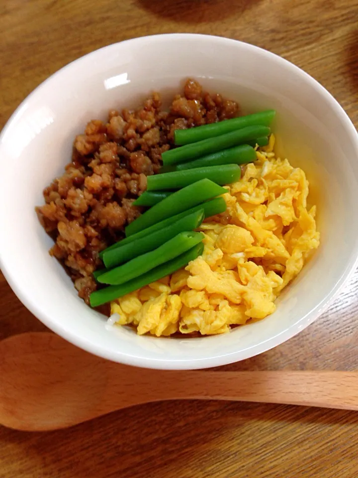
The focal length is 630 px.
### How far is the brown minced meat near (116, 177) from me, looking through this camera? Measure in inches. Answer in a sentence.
Looking through the camera, the brown minced meat near (116, 177) is about 11.4 in away.

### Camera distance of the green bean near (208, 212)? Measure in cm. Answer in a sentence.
The z-distance from the camera to the green bean near (208, 212) is 27.5 cm.

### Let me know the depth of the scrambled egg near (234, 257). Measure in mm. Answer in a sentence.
The range from the camera to the scrambled egg near (234, 257) is 273 mm.

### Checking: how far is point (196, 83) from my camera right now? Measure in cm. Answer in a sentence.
The z-distance from the camera to point (196, 83) is 29.2 cm.

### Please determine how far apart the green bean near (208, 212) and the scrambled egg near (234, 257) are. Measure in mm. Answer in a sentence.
The Euclidean distance from the green bean near (208, 212) to the scrambled egg near (234, 257) measures 23 mm.

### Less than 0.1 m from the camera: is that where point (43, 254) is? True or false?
False

